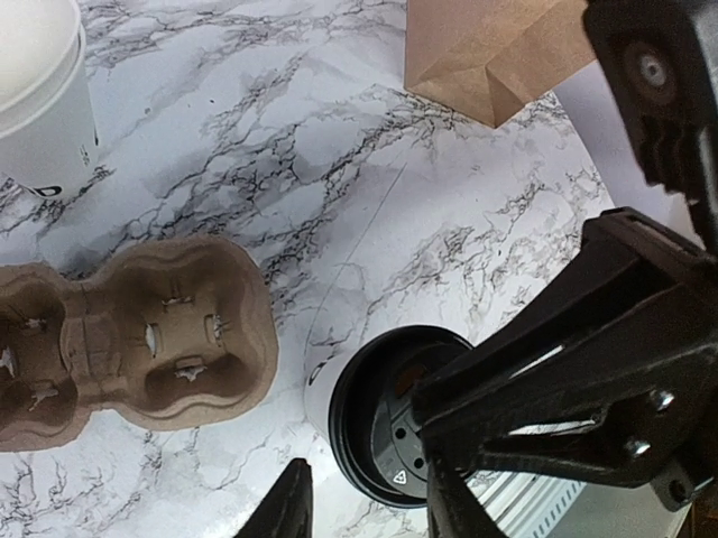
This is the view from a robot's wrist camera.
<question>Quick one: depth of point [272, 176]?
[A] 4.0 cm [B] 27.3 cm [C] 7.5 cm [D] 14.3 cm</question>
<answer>[B]</answer>
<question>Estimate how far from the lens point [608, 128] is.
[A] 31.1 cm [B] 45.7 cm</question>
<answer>[B]</answer>
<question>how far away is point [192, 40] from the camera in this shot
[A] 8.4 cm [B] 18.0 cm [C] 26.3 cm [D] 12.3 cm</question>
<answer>[C]</answer>
